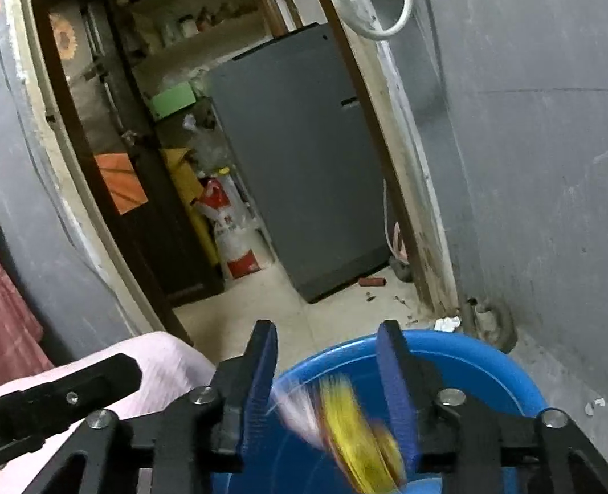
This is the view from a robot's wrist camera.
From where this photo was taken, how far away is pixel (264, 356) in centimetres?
10.0 cm.

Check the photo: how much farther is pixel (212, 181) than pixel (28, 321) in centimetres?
99.8 cm.

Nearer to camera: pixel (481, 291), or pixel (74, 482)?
Pixel (74, 482).

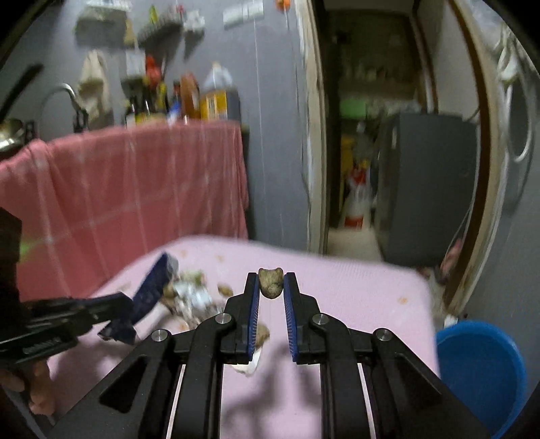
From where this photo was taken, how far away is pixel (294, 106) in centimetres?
58.5 cm.

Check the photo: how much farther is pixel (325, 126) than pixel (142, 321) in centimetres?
42.0 cm.

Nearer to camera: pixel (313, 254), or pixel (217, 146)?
Pixel (217, 146).

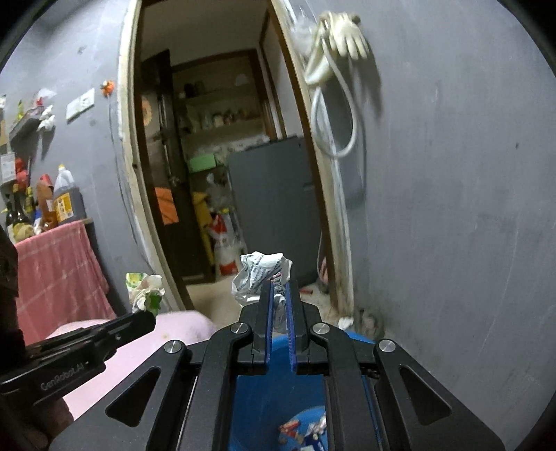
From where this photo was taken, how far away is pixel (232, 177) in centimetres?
102.6 cm.

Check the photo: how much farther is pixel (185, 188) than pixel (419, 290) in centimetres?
91.3 cm.

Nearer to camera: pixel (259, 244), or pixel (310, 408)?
Pixel (310, 408).

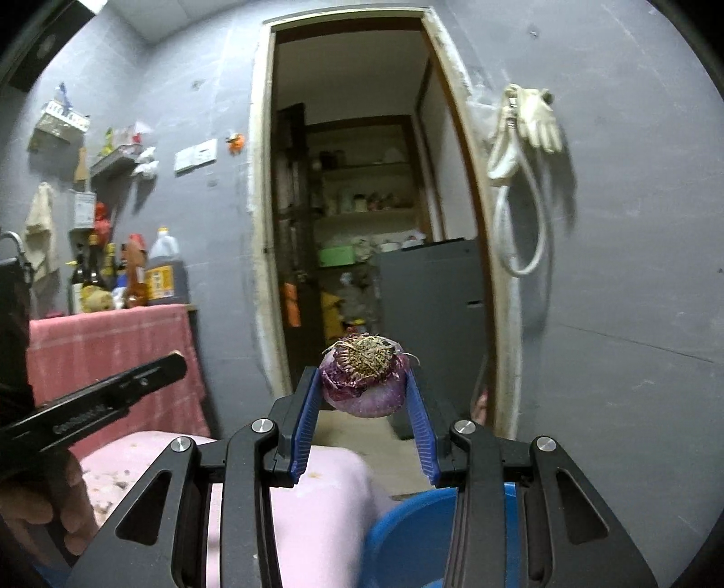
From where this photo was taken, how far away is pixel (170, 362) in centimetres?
15.0 cm.

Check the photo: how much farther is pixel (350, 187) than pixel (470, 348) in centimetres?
88.3 cm.

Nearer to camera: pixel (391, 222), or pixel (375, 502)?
Pixel (375, 502).

